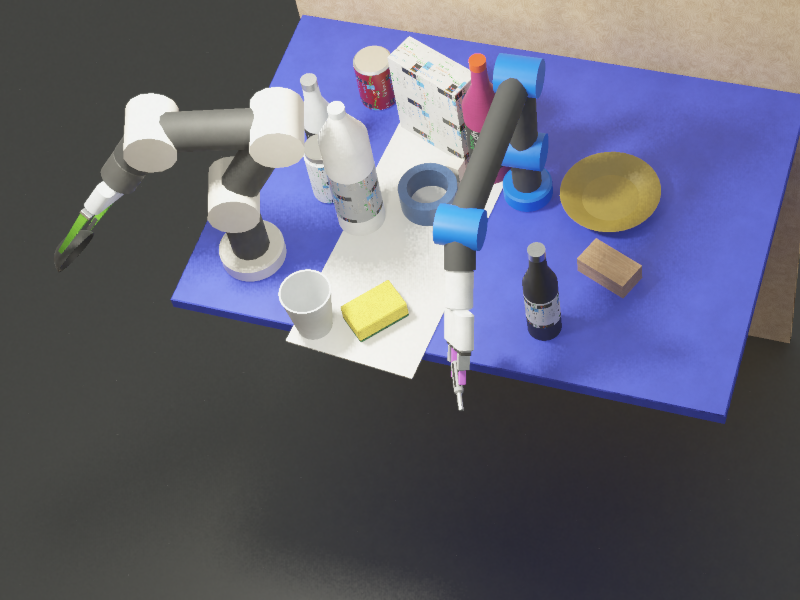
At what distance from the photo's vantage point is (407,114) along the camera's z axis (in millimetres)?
3317

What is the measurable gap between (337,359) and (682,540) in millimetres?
911

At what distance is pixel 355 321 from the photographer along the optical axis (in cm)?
309.2

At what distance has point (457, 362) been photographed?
9.510 ft

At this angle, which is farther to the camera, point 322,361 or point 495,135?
point 322,361

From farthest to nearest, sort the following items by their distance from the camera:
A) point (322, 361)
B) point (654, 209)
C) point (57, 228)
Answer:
point (57, 228)
point (322, 361)
point (654, 209)

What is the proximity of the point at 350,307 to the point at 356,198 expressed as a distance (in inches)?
7.77

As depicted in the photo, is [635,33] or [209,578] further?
[209,578]

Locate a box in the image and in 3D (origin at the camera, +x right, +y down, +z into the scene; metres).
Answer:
[430,96], at (0.055, -0.367, 3.203)

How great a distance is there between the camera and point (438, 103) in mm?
3201

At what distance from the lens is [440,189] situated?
3278 millimetres

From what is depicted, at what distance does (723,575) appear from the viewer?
3.72 meters

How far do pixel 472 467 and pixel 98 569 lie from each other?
85.5 centimetres

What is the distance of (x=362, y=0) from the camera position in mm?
3486

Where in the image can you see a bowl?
(72, 249)

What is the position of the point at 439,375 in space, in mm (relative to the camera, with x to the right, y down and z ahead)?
(91, 174, 4078)

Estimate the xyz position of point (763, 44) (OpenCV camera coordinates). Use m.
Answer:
(0.661, -0.465, 3.229)

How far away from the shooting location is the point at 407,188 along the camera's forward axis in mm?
3239

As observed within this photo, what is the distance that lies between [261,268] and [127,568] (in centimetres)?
102.4
